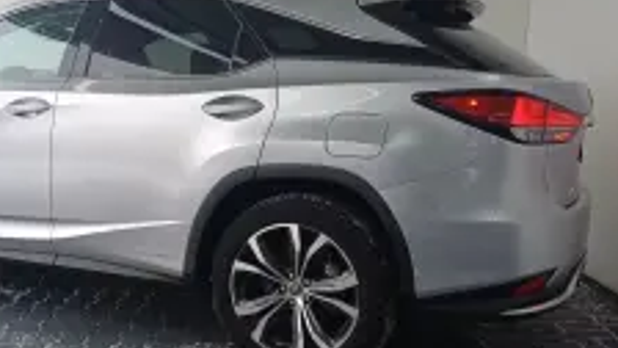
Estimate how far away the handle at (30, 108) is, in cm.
344.4
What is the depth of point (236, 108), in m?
2.949
